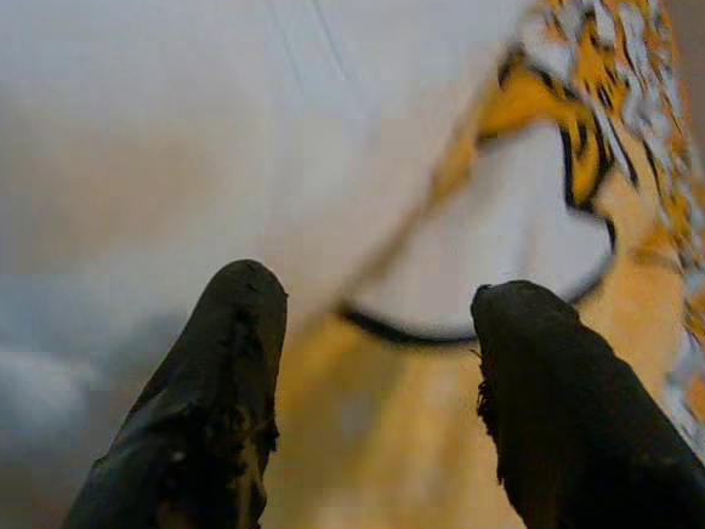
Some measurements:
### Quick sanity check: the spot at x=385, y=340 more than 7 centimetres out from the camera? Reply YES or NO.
YES.

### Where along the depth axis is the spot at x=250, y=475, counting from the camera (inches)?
The camera is 3 inches from the spot at x=250, y=475.

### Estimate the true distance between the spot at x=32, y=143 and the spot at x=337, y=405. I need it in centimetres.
I'd say 11 centimetres.

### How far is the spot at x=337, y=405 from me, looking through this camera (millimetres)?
151 millimetres or so.

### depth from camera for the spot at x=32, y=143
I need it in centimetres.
I'd say 11 centimetres.

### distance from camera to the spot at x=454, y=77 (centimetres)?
It's roughly 23 centimetres from the lens.

